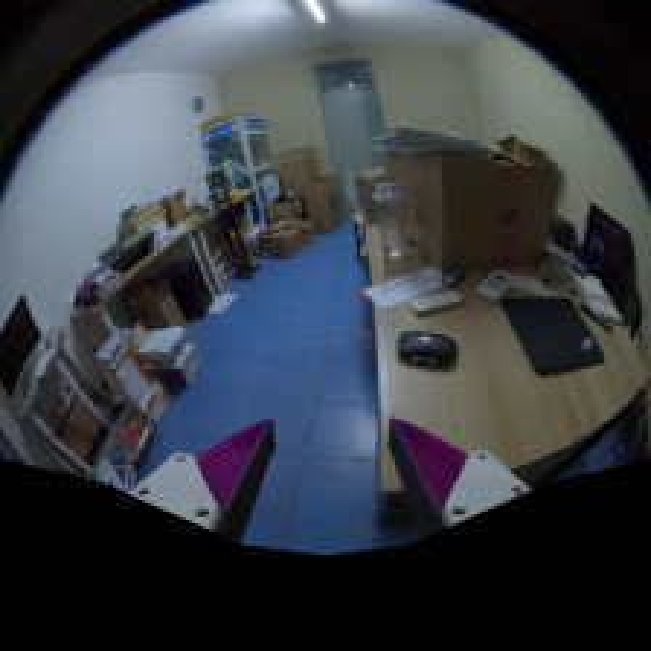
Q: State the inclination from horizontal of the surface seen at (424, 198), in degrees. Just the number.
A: 88
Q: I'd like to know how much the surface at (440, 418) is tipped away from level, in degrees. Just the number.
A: 0
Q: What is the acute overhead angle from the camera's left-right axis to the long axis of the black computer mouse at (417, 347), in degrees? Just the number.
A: 18
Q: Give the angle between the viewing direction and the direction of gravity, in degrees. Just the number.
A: 52
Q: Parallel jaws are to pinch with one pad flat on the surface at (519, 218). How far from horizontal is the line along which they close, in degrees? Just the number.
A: 1
